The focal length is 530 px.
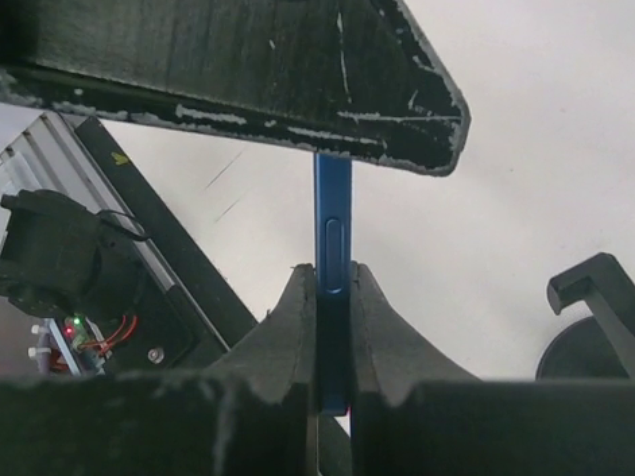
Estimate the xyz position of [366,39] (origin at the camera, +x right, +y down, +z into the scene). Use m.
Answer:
(0.008, -0.031, 0.081)

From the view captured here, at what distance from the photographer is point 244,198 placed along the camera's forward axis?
1.667 feet

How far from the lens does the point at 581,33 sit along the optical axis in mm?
442

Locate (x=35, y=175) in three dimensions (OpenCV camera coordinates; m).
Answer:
(-0.334, -0.074, 0.632)

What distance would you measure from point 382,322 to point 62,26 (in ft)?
0.233

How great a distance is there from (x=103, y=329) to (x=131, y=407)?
1.640 feet

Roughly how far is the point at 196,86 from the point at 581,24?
47.5cm

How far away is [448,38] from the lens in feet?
1.615

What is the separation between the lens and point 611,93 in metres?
0.412

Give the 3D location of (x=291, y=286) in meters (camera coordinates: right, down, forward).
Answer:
(-0.006, 0.011, 0.127)

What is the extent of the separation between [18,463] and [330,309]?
0.088 m

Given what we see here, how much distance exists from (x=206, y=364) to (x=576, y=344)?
0.288m

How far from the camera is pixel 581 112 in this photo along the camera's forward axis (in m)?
0.415

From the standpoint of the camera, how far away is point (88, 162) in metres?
0.609

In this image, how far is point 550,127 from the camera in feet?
1.379

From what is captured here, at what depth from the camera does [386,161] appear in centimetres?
8.7

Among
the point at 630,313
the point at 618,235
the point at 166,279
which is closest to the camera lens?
the point at 630,313

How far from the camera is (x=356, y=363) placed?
3.25 inches

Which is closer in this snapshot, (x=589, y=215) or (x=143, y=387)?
(x=143, y=387)

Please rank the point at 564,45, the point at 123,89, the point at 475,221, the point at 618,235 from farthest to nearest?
the point at 564,45, the point at 475,221, the point at 618,235, the point at 123,89

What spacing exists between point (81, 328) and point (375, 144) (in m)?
0.507

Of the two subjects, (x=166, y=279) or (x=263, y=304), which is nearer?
(x=263, y=304)

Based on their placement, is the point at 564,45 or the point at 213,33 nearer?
the point at 213,33
